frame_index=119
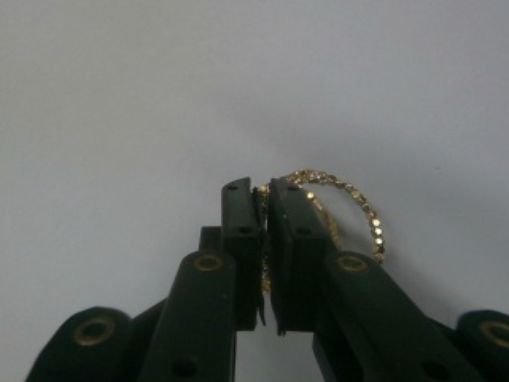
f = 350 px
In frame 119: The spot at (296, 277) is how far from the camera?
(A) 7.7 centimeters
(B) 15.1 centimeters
(A) 7.7 centimeters
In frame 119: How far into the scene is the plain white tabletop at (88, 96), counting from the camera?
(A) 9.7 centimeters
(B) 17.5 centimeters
(B) 17.5 centimeters
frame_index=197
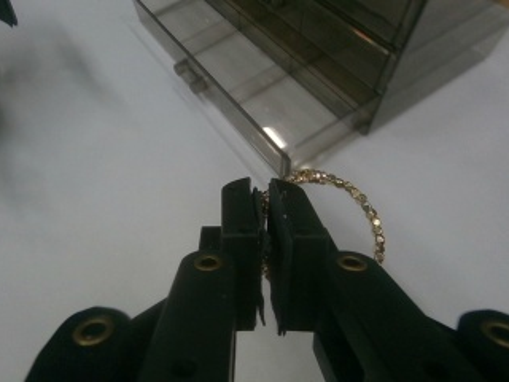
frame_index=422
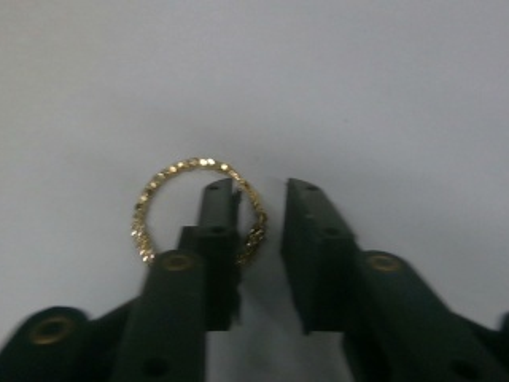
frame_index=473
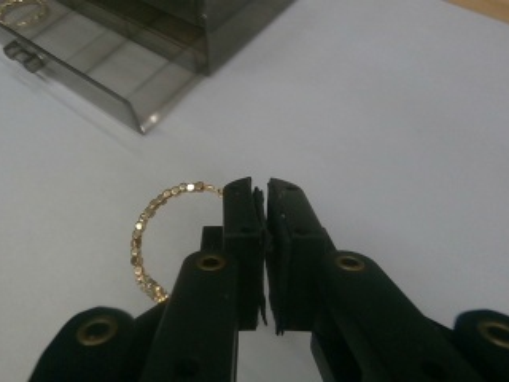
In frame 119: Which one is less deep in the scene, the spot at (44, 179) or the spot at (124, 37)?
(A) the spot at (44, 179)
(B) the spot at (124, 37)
(A) the spot at (44, 179)
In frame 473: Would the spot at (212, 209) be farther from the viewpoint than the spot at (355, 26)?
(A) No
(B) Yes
(A) No
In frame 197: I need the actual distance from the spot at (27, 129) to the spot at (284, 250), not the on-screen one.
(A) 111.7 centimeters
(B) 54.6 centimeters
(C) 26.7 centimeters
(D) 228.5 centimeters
(C) 26.7 centimeters
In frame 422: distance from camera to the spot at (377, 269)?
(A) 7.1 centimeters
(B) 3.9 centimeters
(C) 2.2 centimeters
(A) 7.1 centimeters
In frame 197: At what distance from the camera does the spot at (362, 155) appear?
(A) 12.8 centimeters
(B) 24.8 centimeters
(B) 24.8 centimeters
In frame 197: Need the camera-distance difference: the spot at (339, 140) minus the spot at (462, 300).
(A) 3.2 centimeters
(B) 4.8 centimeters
(B) 4.8 centimeters
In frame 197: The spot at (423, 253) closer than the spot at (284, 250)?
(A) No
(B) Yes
(A) No
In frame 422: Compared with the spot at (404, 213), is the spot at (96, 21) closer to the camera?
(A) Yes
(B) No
(B) No
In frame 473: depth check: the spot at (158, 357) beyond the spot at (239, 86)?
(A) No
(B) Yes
(A) No
